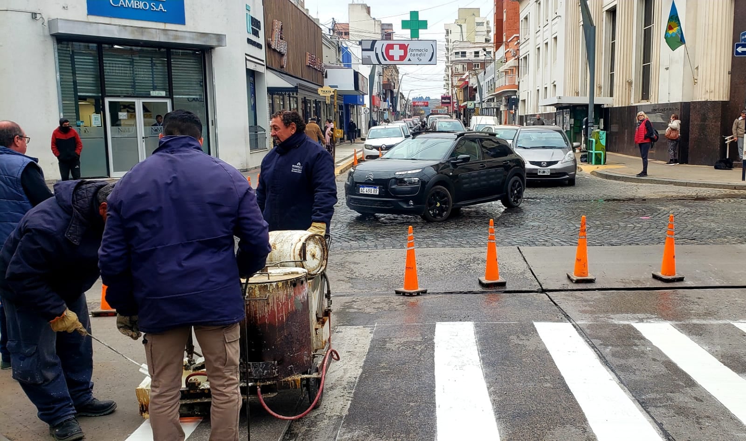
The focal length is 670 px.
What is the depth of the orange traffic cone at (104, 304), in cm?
712.1
